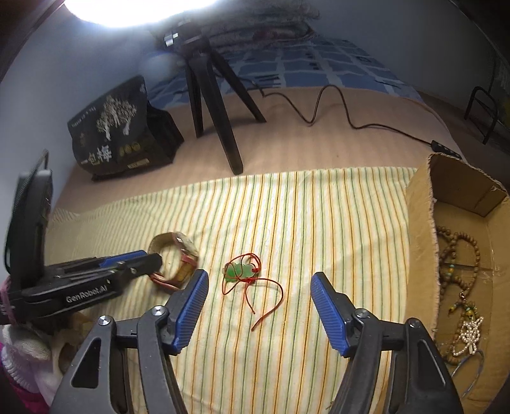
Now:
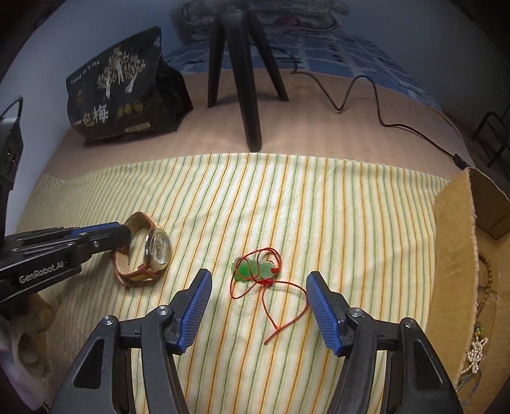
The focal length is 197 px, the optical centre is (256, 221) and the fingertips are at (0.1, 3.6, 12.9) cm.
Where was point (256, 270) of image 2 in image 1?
[240, 271]
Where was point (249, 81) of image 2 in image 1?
[222, 116]
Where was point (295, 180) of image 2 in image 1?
[270, 195]
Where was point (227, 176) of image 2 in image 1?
[215, 199]
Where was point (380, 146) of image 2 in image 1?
[350, 149]
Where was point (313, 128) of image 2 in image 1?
[287, 144]
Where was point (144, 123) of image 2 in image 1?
[143, 159]
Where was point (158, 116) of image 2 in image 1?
[154, 152]
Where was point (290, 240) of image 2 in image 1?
[266, 245]
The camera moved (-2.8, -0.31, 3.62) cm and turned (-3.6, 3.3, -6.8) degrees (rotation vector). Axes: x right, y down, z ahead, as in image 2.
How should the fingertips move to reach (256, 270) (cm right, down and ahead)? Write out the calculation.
Same point in image 1: (240, 271)
Lens distortion: small
Without the rotation = (240, 271) rotated by (3.6, -3.3, 6.8) degrees = (224, 255)
Shift in x = 224 − 256 = -32 px
Pixels from centre = 224 − 256 = -32 px
Depth = (focal length × move right − pixels from centre × move ahead) ÷ shift = (197 × (-2.8) − (-32) × 3.62) ÷ (-32) = (-551.6 − (-115.84)) ÷ (-32) = -435.76 ÷ (-32) = 13.6 cm
Right of the camera = (x − centre x) × depth ÷ focal length = (256 − 256) × 13.6 ÷ 197 = 0.0 cm
Down from the camera = (y − centre y) × depth ÷ focal length = (270 − 221) × 13.6 ÷ 197 = 3.4 cm
From the fingertips = (right, down, depth) − fingertips = (0.0, 3.4, 13.6) − (0.1, 3.6, 12.9) = (-0.1, -0.2, 0.7) cm
If I closed now, would that point be between the fingertips? maybe
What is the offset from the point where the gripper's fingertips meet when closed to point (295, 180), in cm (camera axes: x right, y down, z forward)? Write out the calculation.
Same point in image 1: (270, 195)
Lens distortion: small
Without the rotation = (270, 195) rotated by (3.6, -3.3, 6.8) degrees = (262, 184)
Shift in x = 262 − 295 = -33 px
Pixels from centre = 262 − 256 = 6 px
Depth = (focal length × move right − pixels from centre × move ahead) ÷ shift = (197 × (-2.8) − 6 × 3.62) ÷ (-33) = (-551.6 − 21.72) ÷ (-33) = -573.32 ÷ (-33) = 17.4 cm
Right of the camera = (x − centre x) × depth ÷ focal length = (295 − 256) × 17.4 ÷ 197 = 3.4 cm
Down from the camera = (y − centre y) × depth ÷ focal length = (180 − 221) × 17.4 ÷ 197 = -3.6 cm
From the fingertips = (right, down, depth) − fingertips = (3.4, -3.6, 17.4) − (0.1, 3.6, 12.9) = (3.3, -7.2, 4.5) cm
If I closed now, would that point be between the fingertips? no
